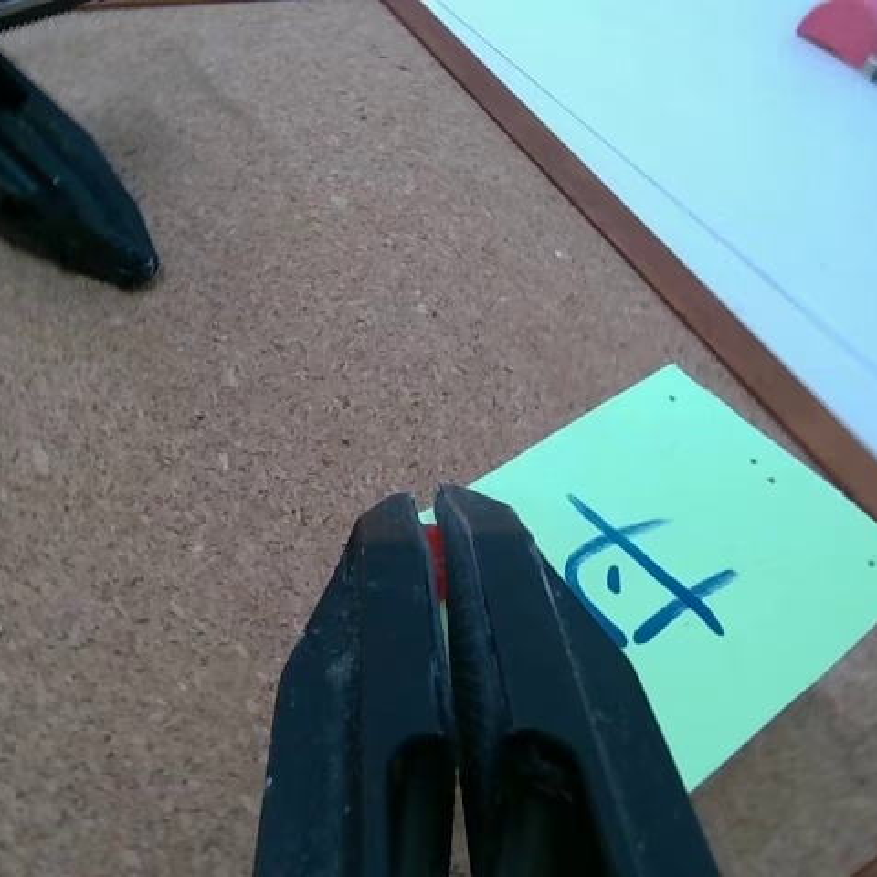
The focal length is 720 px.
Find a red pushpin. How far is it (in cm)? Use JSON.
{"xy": [852, 28], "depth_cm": 41.9}
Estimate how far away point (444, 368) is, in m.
0.20
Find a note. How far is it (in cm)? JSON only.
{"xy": [726, 567], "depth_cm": 16.2}
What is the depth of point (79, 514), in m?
0.15
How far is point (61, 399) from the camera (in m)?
0.17
